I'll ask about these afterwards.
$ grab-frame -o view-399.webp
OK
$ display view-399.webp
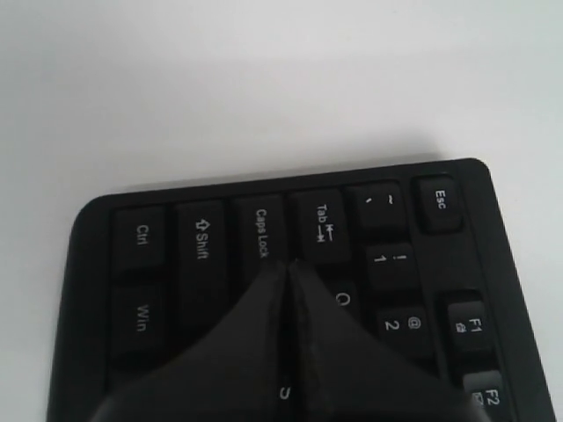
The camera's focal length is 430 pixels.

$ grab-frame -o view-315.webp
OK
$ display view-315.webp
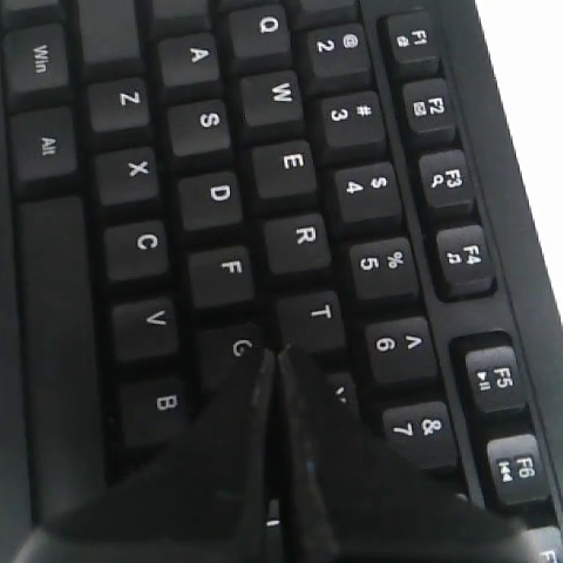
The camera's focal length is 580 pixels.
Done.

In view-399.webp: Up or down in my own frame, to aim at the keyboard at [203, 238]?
Pointing the TCP at the keyboard at [203, 238] means moving it in the image up.
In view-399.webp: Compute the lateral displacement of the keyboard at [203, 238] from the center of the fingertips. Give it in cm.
The arm's lateral step to align the jaws with the keyboard at [203, 238] is 2.5 centimeters to the left.
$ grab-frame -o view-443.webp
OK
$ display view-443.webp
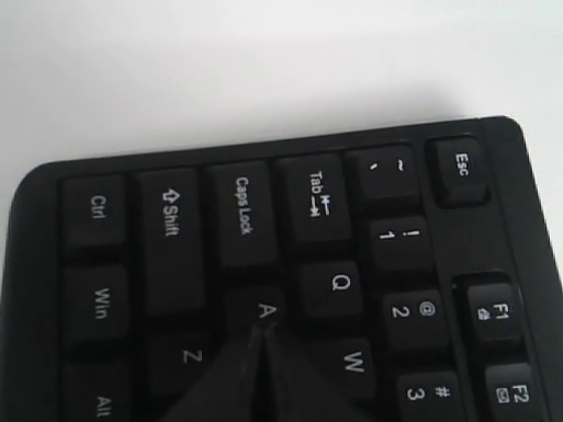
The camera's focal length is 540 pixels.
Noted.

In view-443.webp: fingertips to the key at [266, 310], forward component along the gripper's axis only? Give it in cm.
The forward distance from the fingertips along the tool axis to the key at [266, 310] is 1.6 centimeters.
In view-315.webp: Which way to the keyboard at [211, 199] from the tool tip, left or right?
Horizontally, the keyboard at [211, 199] is offset from the gripper to the left.
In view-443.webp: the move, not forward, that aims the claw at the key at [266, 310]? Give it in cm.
To center the key at [266, 310] on the tool axis, the gripper moves 0.1 centimeters to the right and 1.2 centimeters up.
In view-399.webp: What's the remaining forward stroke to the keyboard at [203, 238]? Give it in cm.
In the gripper's forward direction, the gap from the tips to the keyboard at [203, 238] measures 2.0 centimeters.
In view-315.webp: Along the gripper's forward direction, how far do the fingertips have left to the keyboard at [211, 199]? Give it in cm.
The forward offset of the keyboard at [211, 199] from the gripper's fingertips along the tool axis is 3.4 centimeters.
